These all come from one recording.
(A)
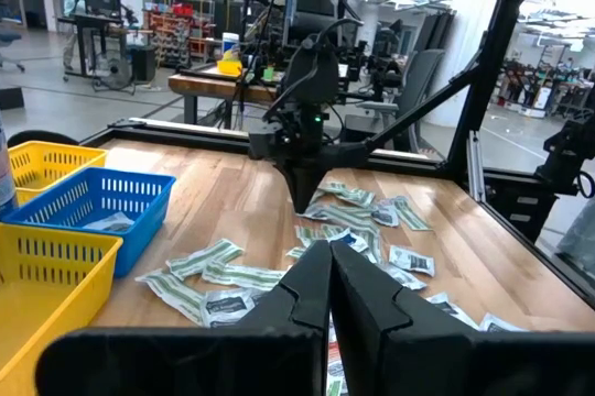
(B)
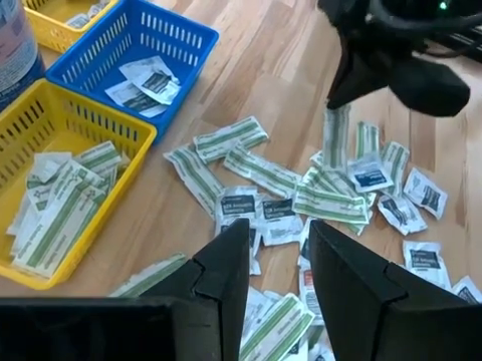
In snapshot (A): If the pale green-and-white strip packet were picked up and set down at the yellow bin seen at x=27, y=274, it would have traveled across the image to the left.
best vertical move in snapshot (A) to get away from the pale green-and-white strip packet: up
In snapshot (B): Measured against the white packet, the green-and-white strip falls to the left in the image.
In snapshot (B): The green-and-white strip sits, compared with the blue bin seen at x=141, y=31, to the right in the photo.
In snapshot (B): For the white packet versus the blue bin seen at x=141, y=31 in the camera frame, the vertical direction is down.
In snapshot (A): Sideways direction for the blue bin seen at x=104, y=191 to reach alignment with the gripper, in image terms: right.
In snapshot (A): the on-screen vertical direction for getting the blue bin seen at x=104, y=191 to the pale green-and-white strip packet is down
